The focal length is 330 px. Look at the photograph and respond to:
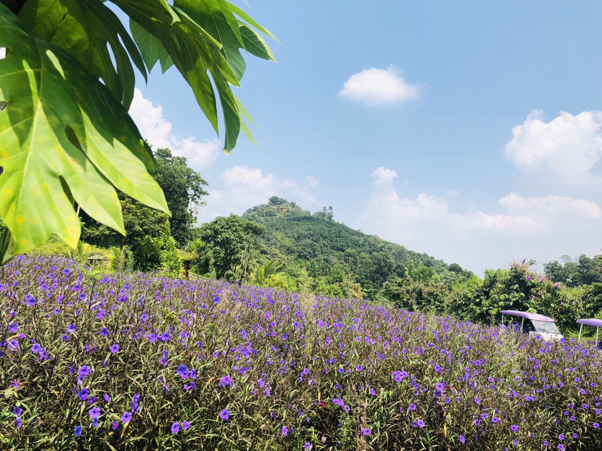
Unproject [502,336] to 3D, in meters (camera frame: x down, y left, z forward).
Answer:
(1.54, -2.80, 4.60)

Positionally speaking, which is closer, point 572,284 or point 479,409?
point 479,409

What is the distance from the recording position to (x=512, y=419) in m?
2.61

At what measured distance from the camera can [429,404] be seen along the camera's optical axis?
242 centimetres

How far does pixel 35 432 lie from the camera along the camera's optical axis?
4.50ft

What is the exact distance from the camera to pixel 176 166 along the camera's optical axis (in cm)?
3612

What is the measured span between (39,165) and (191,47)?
0.32m

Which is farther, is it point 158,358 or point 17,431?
point 158,358

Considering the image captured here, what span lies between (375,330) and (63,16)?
152 inches

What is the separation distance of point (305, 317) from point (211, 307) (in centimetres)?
111

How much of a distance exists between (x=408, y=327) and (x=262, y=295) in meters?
2.14

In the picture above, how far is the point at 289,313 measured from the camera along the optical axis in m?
3.81

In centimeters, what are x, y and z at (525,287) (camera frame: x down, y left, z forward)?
(278, -999, 1473)

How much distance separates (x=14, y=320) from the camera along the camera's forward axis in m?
1.77

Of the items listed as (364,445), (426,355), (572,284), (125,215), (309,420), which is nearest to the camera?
(364,445)

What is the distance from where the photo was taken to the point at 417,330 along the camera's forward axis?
417 cm

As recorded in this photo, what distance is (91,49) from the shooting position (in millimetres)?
588

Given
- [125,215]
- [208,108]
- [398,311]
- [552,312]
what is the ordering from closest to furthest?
[208,108]
[398,311]
[552,312]
[125,215]

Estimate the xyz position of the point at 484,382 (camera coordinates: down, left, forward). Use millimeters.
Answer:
(1491, -1736, 3131)

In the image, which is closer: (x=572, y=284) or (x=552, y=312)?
(x=552, y=312)

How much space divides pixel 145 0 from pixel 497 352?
464 centimetres

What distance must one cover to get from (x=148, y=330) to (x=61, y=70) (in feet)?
6.79

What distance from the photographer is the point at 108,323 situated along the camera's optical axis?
6.37ft
